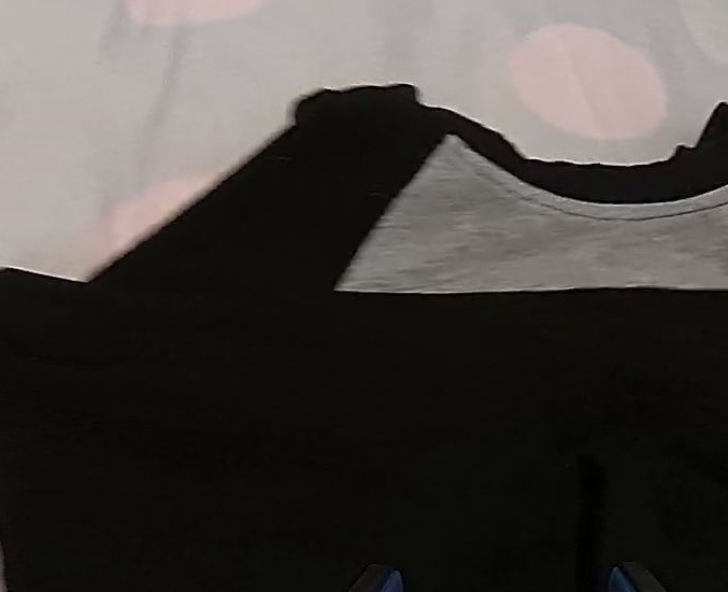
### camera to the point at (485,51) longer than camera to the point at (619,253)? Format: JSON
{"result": true}

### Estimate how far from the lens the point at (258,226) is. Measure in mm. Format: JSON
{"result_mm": 249}

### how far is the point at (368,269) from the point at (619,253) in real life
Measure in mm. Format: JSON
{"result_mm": 89}

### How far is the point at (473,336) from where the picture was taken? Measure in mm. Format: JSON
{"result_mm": 242}

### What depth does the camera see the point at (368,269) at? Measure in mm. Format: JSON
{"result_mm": 252}

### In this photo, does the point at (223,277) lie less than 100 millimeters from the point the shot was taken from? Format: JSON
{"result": false}

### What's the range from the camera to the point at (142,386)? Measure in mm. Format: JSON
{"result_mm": 222}

